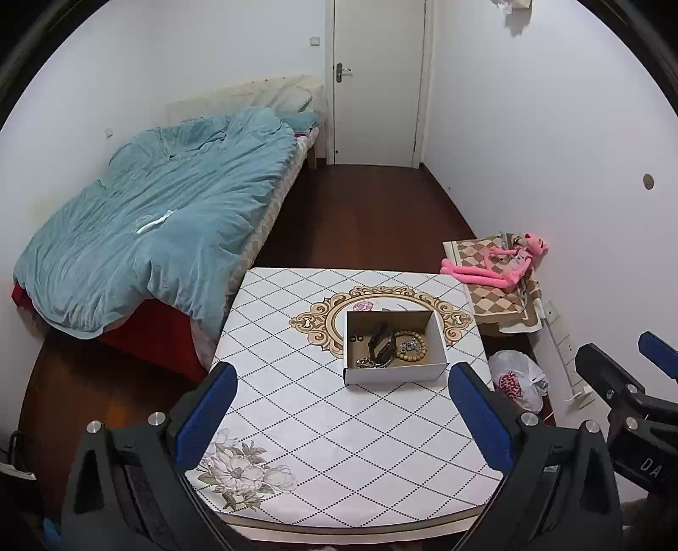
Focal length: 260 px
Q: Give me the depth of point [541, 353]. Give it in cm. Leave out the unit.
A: 81.3
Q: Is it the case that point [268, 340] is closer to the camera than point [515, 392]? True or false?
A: true
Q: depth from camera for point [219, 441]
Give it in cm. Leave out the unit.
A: 36.3
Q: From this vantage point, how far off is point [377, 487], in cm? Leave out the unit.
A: 32.3
